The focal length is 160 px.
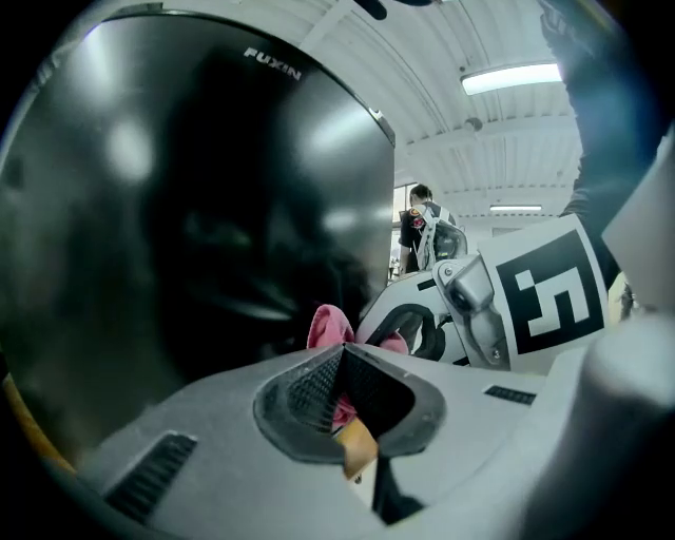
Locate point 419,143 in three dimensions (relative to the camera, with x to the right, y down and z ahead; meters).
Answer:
(1.169, -1.808, 1.888)

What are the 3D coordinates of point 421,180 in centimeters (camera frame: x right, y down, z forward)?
(152.0, -159.4, 261.2)

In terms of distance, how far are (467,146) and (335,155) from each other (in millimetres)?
2968

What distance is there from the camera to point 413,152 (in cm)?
198.3

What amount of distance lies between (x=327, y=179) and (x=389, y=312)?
136 millimetres

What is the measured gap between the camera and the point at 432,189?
2936mm

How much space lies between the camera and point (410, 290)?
129 millimetres

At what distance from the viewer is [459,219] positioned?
13.907 ft

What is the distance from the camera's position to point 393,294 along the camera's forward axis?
0.137 metres

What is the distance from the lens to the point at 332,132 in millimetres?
132

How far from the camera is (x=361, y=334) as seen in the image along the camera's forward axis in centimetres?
14.9

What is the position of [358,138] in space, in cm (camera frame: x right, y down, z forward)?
(2.1, -15.2, 16.1)

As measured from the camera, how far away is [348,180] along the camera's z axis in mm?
162

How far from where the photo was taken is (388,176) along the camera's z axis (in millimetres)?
230
